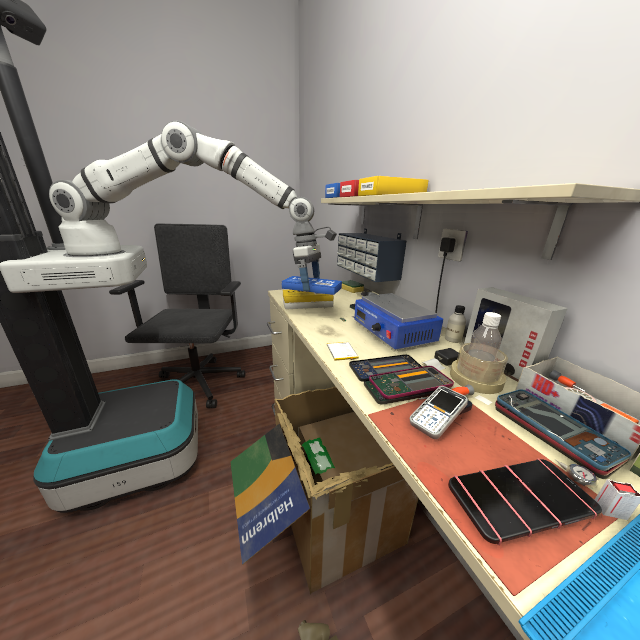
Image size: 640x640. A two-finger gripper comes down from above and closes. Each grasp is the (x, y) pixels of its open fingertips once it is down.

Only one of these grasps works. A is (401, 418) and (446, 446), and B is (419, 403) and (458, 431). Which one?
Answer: B

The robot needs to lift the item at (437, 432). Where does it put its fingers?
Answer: [[418, 404], [459, 429]]

